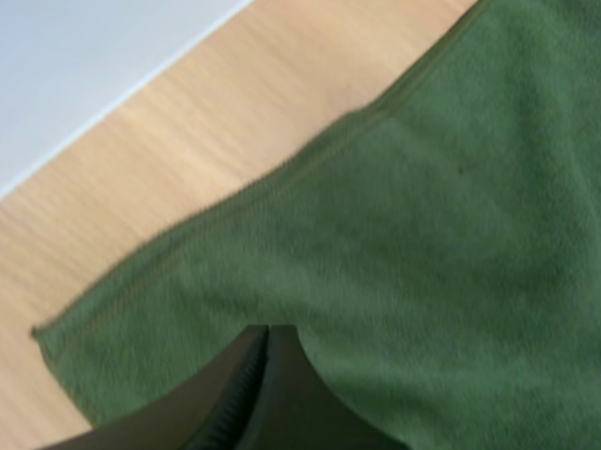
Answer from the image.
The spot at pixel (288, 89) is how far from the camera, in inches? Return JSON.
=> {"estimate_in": 9.5}
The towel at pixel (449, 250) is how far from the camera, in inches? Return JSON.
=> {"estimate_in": 8.5}
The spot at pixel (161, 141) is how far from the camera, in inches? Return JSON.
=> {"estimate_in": 9.0}
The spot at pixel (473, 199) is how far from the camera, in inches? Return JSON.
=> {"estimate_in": 8.8}
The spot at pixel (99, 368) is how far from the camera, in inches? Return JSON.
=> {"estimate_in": 7.7}
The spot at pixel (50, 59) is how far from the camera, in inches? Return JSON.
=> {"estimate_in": 9.2}
